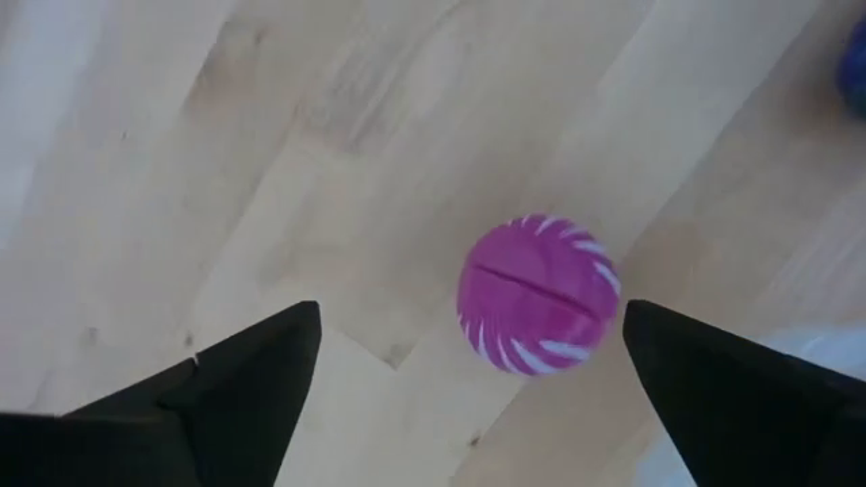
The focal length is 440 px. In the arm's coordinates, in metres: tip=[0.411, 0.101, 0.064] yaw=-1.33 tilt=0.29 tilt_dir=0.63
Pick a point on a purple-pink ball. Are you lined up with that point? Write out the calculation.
Purple-pink ball: at (537, 294)
Where the gripper would land: (479, 302)
Gap right in the image ≈ 0.017 m
Gap up in the image ≈ 0.003 m
Image right, in the arm's axes = (cos(yaw), sin(yaw)) = (cos(-1.33), sin(-1.33)) = (0.238, -0.971)
Image up, in the arm's axes = (-sin(yaw), cos(yaw)) = (0.971, 0.238)
Move = gap right · image right + gap up · image up = 0.017 · (0.238, -0.971) + 0.003 · (0.971, 0.238) = (0.007, -0.016) m
Target = tip + move = (0.411, 0.101) + (0.007, -0.016) = (0.418, 0.085) m
Length of the move = √(0.007² + (-0.016)²) = 0.017 m
Lined up (within 0.02 m)? 0.017 < 0.02, so yes
